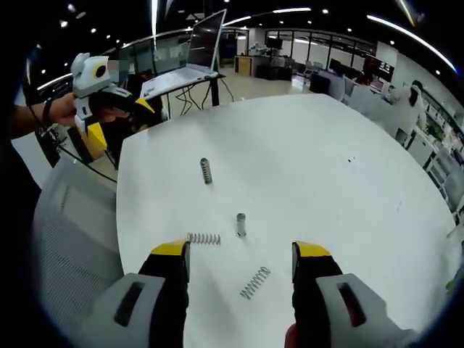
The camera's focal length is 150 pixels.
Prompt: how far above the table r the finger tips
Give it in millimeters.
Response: The drop is 97 millimetres.

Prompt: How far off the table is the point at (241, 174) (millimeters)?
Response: It's 0 millimetres up.

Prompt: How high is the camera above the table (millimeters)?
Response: The camera is at 231 millimetres.

